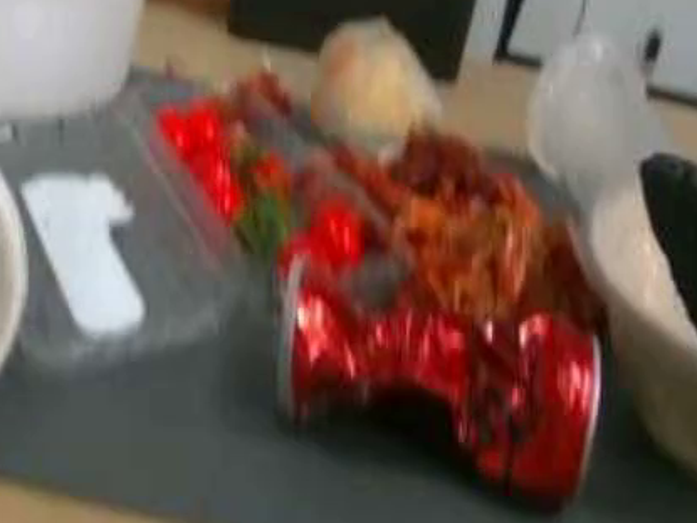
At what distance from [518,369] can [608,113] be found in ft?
0.97

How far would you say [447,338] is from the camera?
0.33m

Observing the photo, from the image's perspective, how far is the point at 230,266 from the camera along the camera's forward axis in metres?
0.38

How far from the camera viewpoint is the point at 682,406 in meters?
0.37

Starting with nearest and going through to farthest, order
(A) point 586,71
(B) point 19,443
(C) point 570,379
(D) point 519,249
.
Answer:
(B) point 19,443 < (C) point 570,379 < (D) point 519,249 < (A) point 586,71

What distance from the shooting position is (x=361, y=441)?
0.35m

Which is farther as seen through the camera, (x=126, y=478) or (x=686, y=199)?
(x=126, y=478)

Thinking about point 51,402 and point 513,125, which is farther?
point 513,125

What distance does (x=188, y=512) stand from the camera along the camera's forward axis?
29.4cm

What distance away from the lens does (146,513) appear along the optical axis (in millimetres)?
287

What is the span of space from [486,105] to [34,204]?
454 millimetres

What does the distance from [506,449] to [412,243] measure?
14.4 centimetres

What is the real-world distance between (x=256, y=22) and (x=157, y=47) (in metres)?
0.10

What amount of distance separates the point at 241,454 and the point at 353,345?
0.176 feet

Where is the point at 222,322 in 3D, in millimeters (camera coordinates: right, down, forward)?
(-59, 21, 382)

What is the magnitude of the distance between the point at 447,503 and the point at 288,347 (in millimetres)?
77

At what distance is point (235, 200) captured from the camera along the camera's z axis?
1.431ft

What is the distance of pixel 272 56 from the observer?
723 mm

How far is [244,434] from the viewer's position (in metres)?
0.33

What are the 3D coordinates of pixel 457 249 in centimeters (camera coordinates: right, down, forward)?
(6.0, -0.5, 47.5)

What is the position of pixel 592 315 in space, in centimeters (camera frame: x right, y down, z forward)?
(11.7, 1.9, 42.4)

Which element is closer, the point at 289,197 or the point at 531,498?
the point at 531,498

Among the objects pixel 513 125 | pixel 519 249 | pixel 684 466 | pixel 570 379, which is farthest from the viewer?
pixel 513 125
